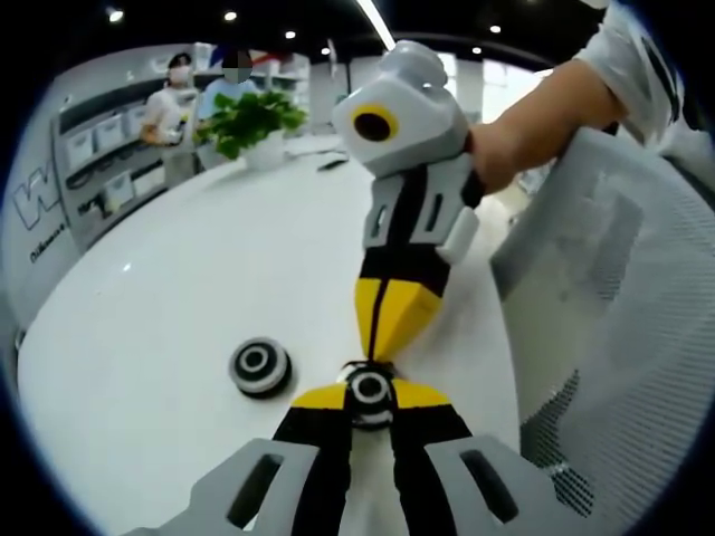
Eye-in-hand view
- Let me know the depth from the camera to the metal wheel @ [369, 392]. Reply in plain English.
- Roughly 12.2 centimeters from the viewpoint.
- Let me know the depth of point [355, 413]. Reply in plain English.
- It's about 11.1 centimeters away.
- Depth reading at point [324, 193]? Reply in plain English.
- 42.2 centimeters.
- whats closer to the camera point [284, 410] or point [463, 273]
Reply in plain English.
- Point [284, 410] is closest.
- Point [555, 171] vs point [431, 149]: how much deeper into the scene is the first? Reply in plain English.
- Point [555, 171] is 4.0 centimeters farther back.
